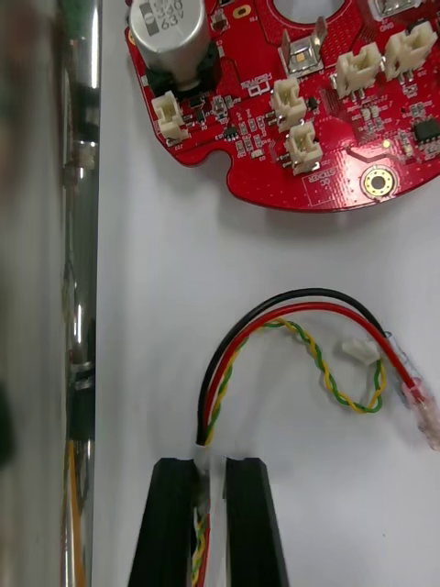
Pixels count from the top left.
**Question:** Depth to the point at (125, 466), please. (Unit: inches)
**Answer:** 4.4 inches

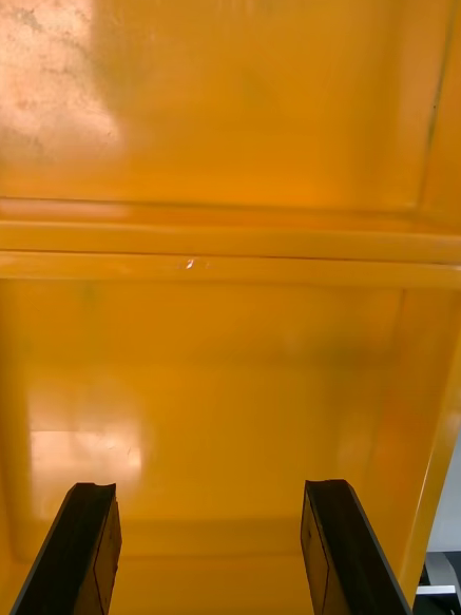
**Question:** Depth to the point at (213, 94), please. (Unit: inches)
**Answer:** 9.8 inches

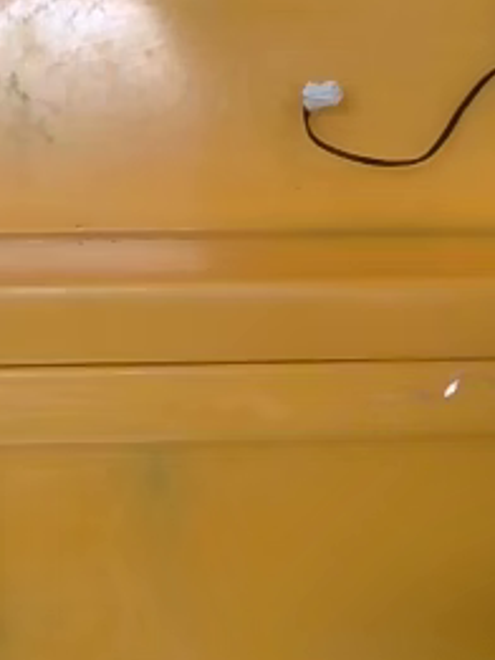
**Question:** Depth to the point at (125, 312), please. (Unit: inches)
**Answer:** 7.4 inches

